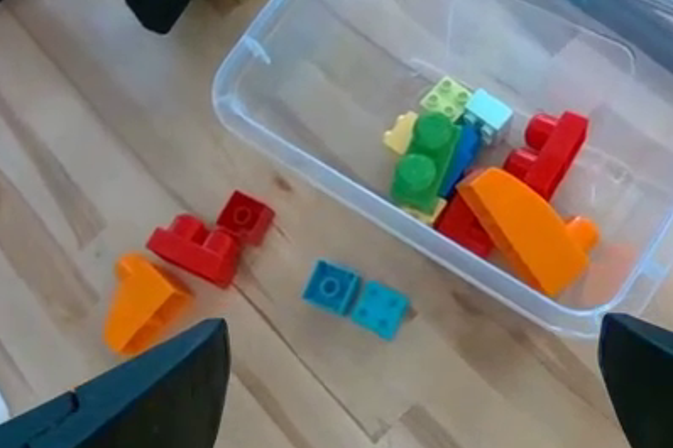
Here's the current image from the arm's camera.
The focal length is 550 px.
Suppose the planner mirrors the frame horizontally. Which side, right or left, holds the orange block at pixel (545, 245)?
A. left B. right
A.
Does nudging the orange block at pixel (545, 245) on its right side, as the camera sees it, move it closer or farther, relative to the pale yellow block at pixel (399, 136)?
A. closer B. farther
A.
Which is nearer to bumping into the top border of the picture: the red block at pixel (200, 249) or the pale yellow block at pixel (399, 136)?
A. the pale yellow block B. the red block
A.
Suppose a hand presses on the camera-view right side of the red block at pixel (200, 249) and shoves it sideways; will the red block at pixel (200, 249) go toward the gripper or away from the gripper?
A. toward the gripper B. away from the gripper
B.
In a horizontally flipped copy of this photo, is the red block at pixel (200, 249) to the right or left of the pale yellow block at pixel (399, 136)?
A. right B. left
A.
